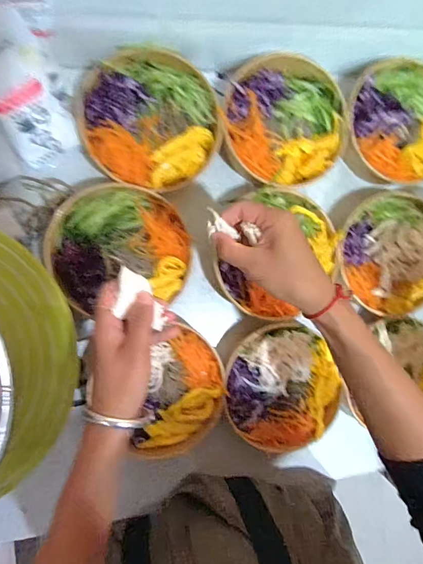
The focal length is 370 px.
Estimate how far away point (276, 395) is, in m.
0.49
